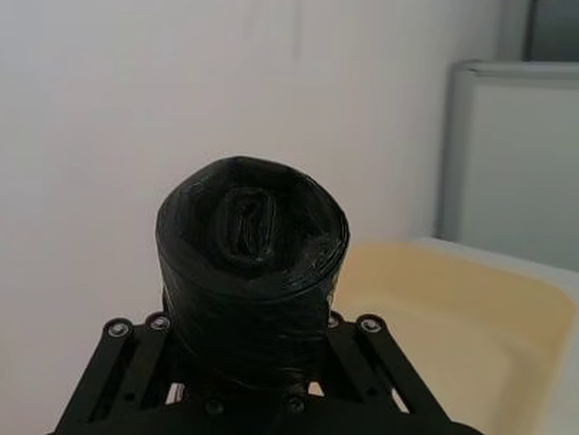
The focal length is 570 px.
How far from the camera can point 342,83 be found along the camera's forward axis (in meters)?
0.60

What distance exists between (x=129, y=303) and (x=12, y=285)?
0.324 ft

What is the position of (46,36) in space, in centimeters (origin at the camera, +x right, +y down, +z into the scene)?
(-13.6, -10.2, 30.2)

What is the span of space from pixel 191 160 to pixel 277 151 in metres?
0.12

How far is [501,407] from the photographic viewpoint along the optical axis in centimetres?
53.5

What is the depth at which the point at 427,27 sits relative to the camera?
0.76 meters

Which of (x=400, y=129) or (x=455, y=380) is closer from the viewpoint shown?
(x=455, y=380)

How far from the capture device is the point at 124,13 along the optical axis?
1.130ft

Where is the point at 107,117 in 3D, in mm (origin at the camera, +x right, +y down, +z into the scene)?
(-116, -64, 350)

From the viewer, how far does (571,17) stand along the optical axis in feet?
3.34

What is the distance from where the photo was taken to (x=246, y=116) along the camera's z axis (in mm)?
472

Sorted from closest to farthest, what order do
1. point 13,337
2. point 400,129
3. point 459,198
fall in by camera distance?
point 13,337, point 400,129, point 459,198

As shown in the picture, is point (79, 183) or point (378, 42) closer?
point (79, 183)

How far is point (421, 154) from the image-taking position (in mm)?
834

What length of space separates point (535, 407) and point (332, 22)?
396 mm

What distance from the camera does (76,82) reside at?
0.33m

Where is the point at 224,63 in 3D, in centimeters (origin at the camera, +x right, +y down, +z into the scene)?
(-5.1, -11.9, 43.5)

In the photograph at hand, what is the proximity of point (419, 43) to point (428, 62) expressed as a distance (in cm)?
4.4

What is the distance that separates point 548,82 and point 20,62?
2.362 feet

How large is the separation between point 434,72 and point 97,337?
615 millimetres

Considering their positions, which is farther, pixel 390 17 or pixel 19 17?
pixel 390 17

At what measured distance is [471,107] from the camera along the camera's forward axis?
34.15 inches

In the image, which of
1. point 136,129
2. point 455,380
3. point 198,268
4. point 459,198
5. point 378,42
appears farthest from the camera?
point 459,198
